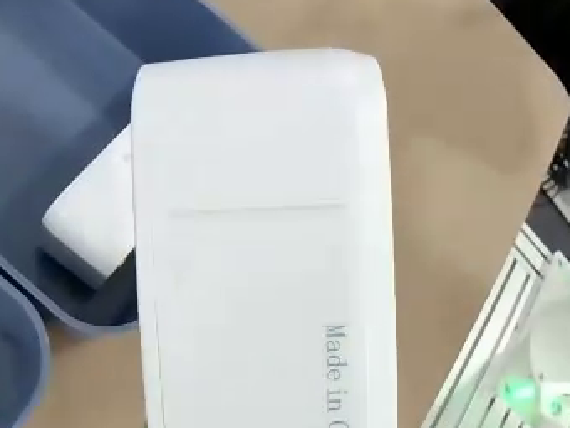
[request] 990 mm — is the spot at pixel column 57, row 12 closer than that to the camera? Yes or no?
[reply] yes
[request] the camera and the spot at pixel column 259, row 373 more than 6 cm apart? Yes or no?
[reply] yes
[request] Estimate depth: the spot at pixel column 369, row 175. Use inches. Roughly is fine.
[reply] 4
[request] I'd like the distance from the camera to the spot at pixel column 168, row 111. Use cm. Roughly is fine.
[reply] 10
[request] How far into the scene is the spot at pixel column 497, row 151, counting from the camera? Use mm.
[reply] 583
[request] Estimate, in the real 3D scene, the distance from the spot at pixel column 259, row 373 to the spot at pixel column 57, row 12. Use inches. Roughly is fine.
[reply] 15
